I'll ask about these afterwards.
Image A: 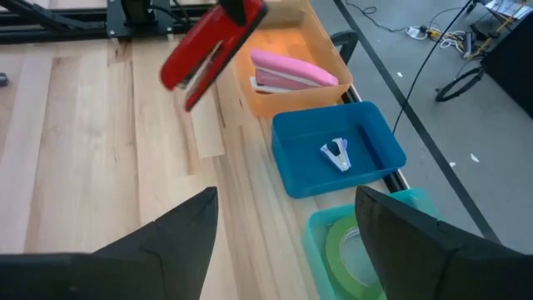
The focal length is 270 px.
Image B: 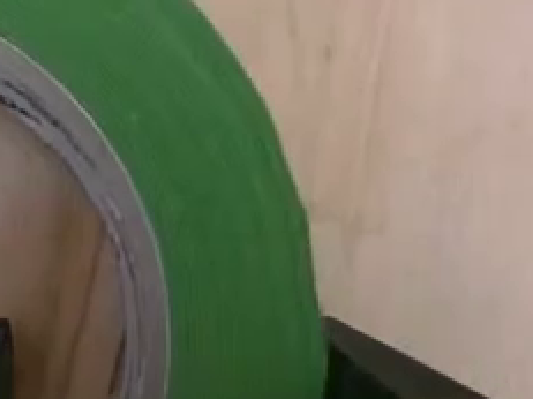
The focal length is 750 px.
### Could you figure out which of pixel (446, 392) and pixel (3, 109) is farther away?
The farther one is pixel (3, 109).

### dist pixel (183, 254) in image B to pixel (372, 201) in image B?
Looks like 0.043 meters.

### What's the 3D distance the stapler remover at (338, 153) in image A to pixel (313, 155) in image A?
The distance is about 0.043 meters.

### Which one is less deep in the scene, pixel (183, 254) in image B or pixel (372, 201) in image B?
Pretty sure it's pixel (183, 254) in image B.

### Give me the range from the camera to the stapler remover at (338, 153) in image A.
That's 0.462 meters.

